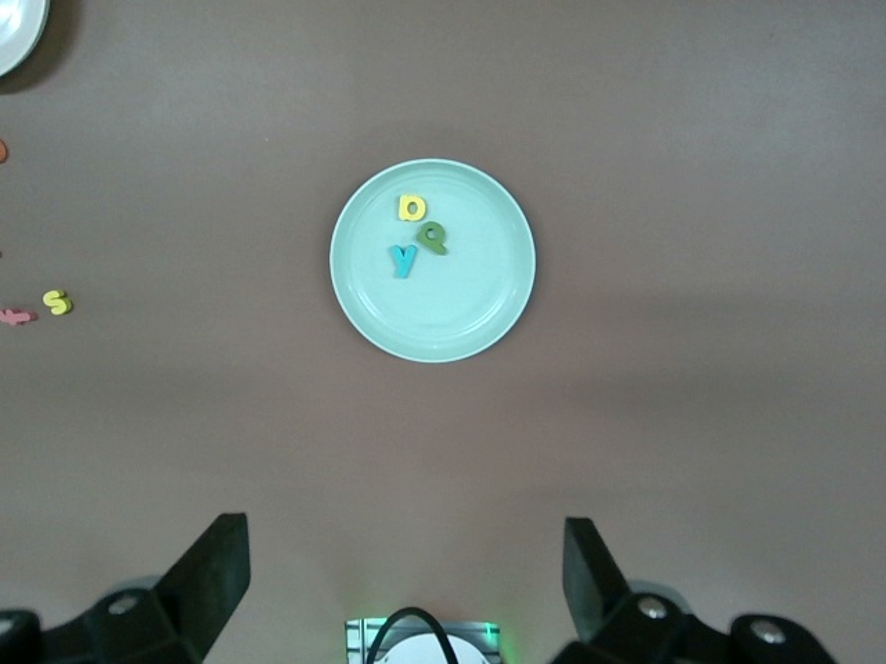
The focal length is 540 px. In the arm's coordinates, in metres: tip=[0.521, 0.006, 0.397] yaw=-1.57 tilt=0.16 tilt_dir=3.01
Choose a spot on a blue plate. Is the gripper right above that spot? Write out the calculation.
Blue plate: pixel (429, 291)
Spot straight below the gripper: (439, 288)
Offset right in the image ≈ -0.010 m
Offset up in the image ≈ -0.003 m
Image right, in the arm's axes = (cos(yaw), sin(yaw)) = (cos(-1.57), sin(-1.57)) = (0.001, -1.000)
Image up, in the arm's axes = (-sin(yaw), cos(yaw)) = (1.000, 0.001)
Move = offset right × image right + offset up × image up = -0.010 × (0.001, -1.000) + (-0.003) × (1.000, 0.001) = (-0.003, 0.010) m
Target = tip + move = (0.521, 0.006) + (-0.003, 0.010) = (0.518, 0.016) m
Distance to move = √((-0.003)² + 0.010²) = 0.010 m
Lined up (within 0.02 m)? 0.010 < 0.02, so yes
